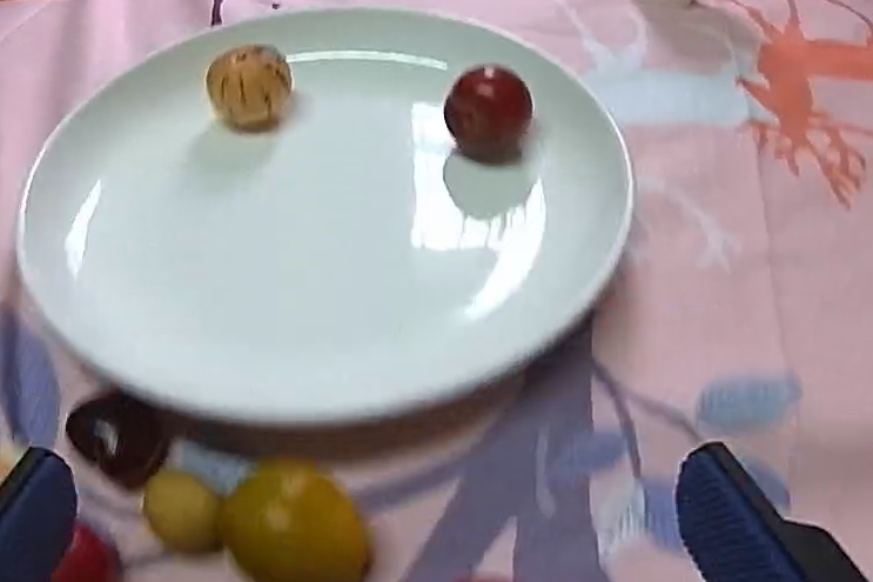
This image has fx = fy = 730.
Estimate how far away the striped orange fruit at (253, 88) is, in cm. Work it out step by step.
True size ≈ 4.0 cm
Edge pixels: (208, 96), (291, 82)
Size in the image = sqrt((291 - 208)^2 + (96 - 82)^2) = 84 px
Distance = focal length * true size / size in the image = 730 * 4.0 / 84 = 34.8 cm
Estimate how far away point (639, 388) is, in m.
0.234
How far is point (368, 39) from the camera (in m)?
0.375
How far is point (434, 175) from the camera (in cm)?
32.1
